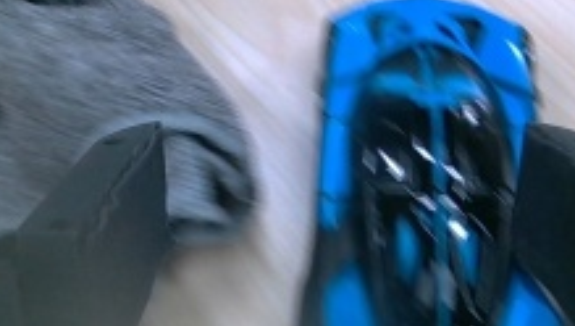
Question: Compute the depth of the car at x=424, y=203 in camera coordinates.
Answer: 14.3 centimeters.

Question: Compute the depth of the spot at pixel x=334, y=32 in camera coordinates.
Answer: 18.4 centimeters.

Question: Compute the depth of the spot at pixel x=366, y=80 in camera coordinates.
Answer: 17.3 centimeters.

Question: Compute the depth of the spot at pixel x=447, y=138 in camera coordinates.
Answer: 15.1 centimeters.

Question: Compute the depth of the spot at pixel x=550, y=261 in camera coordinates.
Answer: 8.9 centimeters.

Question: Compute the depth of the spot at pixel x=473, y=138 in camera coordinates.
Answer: 15.1 centimeters.

